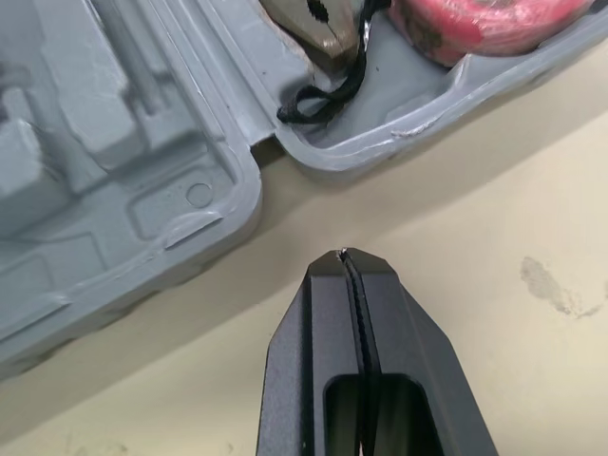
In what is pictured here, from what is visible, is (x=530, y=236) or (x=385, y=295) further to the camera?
(x=530, y=236)

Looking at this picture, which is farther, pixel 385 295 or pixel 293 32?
pixel 293 32

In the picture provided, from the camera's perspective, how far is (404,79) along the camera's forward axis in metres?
0.114

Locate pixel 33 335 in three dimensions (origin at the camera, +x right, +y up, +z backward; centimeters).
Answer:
(-6.5, -2.6, -8.9)

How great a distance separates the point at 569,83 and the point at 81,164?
0.490ft

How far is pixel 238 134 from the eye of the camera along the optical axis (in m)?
0.097

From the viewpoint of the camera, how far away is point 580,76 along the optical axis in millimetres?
114

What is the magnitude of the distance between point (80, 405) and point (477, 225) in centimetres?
12.1

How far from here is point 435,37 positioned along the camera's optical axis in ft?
0.345

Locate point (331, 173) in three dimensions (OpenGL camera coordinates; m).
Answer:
(0.007, 0.014, -0.097)

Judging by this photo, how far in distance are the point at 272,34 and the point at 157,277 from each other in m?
0.077

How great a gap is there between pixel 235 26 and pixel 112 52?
0.038 meters

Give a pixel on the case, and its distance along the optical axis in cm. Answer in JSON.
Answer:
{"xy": [191, 180], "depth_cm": 11.0}

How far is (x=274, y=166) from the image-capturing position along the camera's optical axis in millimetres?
116

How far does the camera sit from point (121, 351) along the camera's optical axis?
4.04 inches

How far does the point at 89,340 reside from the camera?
0.342ft

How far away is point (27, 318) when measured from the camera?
8.9cm
